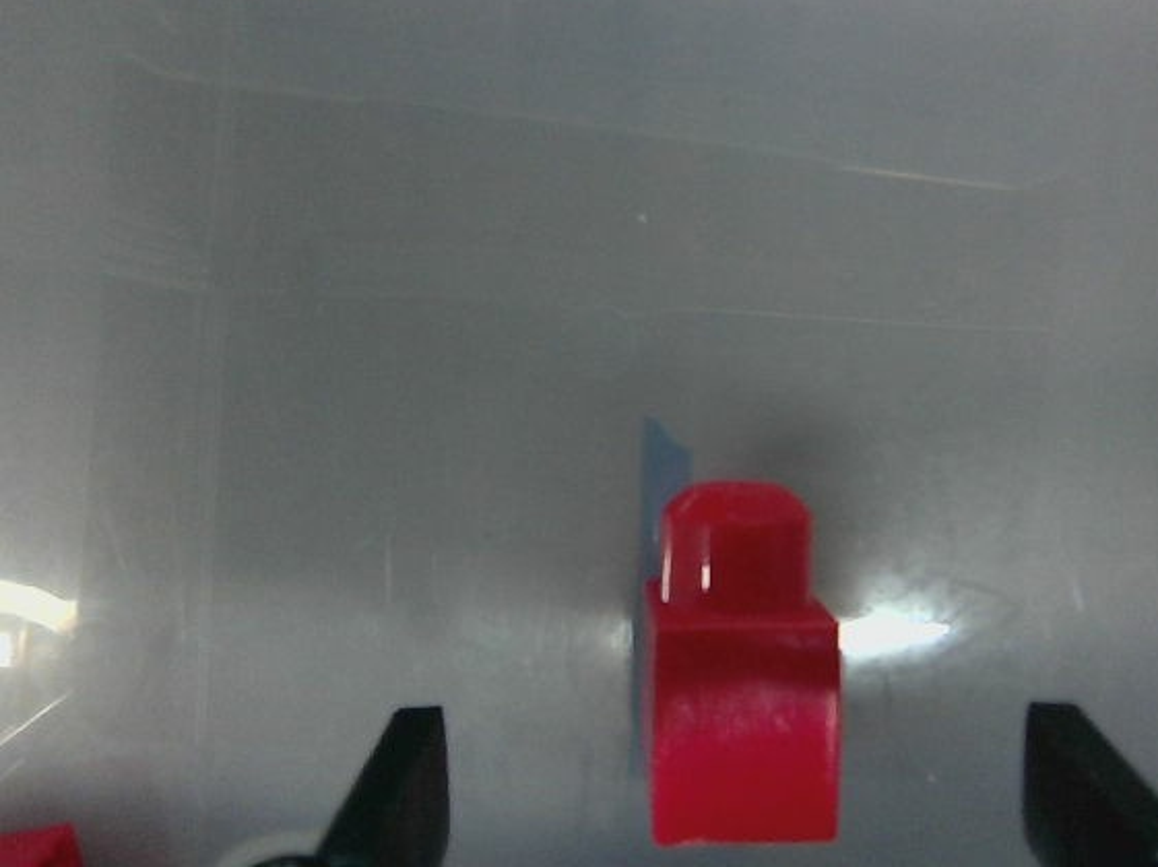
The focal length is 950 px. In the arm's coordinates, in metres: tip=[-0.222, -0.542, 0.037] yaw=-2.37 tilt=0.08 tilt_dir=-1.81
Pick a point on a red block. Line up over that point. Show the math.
Red block: pixel (744, 713)
Spot straight below the gripper: (739, 718)
Gap right in the image ≈ 0.000 m
Gap up in the image ≈ 0.003 m
Image right, in the arm's axes = (cos(yaw), sin(yaw)) = (cos(-2.37), sin(-2.37)) = (-0.717, -0.697)
Image up, in the arm's axes = (-sin(yaw), cos(yaw)) = (0.697, -0.717)
Move = gap right × image right + gap up × image up = 0.000 × (-0.717, -0.697) + 0.003 × (0.697, -0.717) = (0.002, -0.002) m
New position = tip + move = (-0.222, -0.542) + (0.002, -0.002) = (-0.220, -0.544) m
Distance to move = √(0.002² + (-0.002)²) = 0.003 m
Lined up before moving (within 0.02 m)? 0.003 < 0.02, so yes
